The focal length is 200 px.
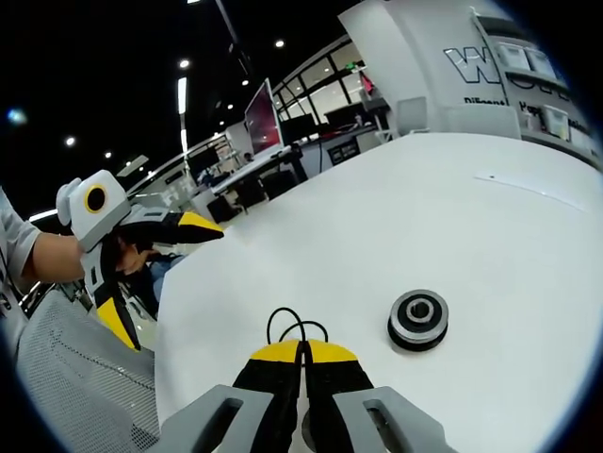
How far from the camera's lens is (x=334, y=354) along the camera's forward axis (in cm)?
8.4

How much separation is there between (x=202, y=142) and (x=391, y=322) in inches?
226.85

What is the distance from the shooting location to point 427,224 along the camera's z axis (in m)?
0.210

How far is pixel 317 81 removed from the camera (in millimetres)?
3123

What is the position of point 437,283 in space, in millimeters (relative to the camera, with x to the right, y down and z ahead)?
(114, 36, 140)

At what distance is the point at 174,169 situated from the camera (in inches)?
164.79

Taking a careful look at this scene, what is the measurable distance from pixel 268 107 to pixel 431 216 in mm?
552

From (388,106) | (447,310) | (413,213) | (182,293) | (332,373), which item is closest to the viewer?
(332,373)

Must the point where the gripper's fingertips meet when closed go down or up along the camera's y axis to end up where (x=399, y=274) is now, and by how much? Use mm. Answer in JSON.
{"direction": "up", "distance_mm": 31}

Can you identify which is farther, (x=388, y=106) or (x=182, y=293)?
(x=388, y=106)

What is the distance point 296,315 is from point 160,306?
28.3 centimetres

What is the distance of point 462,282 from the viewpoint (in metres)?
0.127

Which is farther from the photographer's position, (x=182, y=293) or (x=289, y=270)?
(x=182, y=293)

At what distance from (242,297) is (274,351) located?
0.502ft

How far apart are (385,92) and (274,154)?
2.150 metres

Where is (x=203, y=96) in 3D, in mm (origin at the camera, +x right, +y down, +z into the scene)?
(-1932, -2779, 2739)

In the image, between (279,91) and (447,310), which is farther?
(279,91)

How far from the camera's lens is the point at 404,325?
0.353 ft

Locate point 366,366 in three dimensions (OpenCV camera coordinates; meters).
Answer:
(0.043, 0.084, 0.110)

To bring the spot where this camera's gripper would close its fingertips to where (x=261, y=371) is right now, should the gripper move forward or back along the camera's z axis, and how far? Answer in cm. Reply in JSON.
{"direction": "back", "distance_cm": 5.9}

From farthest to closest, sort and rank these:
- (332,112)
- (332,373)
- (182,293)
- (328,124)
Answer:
(332,112) → (328,124) → (182,293) → (332,373)

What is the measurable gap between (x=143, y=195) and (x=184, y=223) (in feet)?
18.470

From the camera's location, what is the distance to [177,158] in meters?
4.156

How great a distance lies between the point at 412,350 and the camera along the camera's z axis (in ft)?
0.333

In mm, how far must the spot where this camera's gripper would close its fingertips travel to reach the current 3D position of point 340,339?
30

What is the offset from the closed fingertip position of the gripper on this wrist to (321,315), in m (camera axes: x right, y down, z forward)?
(0.012, 0.003, 0.039)

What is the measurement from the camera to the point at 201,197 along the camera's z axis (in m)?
2.961
